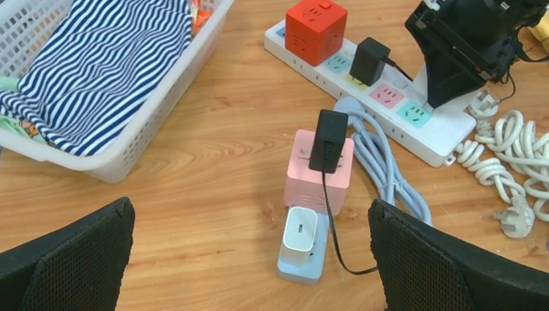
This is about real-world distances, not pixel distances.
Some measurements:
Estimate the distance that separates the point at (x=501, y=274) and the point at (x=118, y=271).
109 mm
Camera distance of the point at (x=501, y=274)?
80 mm
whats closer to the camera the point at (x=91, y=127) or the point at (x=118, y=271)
The point at (x=118, y=271)
